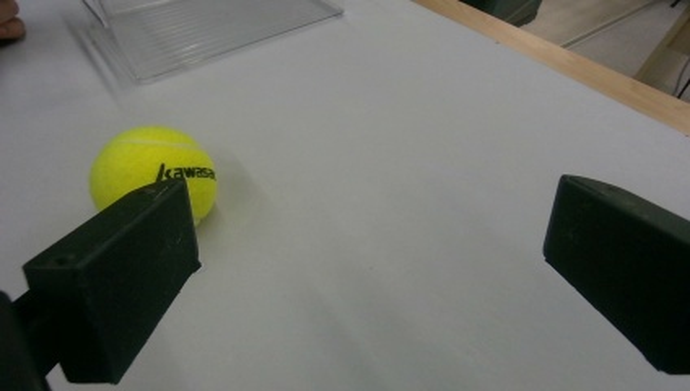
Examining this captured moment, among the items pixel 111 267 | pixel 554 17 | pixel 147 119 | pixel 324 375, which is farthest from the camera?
pixel 554 17

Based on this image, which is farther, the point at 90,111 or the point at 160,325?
the point at 90,111

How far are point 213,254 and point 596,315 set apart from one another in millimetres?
228

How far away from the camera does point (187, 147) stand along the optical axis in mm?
200

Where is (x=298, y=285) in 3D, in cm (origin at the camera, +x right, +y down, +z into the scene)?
(-2.6, 5.2, 20.7)

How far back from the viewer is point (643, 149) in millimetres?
286

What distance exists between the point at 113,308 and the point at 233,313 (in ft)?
0.472

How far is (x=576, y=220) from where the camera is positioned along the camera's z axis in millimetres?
80

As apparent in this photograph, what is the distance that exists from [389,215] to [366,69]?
0.593 ft

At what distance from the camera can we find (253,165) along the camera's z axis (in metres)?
0.267

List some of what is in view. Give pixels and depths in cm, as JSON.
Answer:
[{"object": "yellow tennis ball", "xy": [147, 166], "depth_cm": 18.2}]

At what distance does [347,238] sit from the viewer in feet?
0.751

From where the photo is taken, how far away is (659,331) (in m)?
0.064

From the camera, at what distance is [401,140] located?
28.9 cm

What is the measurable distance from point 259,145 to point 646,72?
62.23 inches

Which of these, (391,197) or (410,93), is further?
(410,93)

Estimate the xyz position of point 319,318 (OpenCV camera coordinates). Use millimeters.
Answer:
(-13, 67, 195)

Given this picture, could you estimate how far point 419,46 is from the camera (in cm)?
38.6
